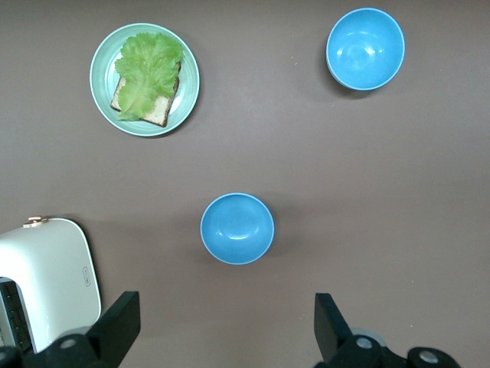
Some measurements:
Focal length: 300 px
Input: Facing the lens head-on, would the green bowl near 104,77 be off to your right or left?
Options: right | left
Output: right
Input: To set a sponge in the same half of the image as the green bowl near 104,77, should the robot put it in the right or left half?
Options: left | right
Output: left
